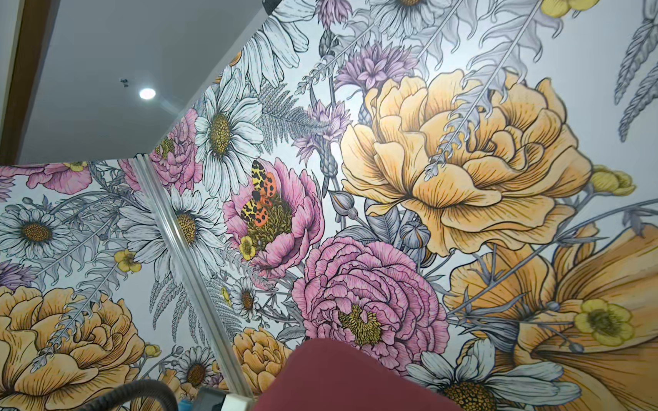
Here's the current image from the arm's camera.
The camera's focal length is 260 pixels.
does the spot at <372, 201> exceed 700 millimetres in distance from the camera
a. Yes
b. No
b
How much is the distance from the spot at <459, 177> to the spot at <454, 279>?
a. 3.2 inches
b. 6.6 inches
b
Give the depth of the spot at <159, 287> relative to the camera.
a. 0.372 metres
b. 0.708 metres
b
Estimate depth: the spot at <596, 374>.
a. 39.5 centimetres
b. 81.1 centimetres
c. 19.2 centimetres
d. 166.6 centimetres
a
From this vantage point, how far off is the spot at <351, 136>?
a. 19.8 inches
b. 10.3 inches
a
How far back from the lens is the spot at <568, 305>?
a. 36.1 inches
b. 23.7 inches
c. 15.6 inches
c
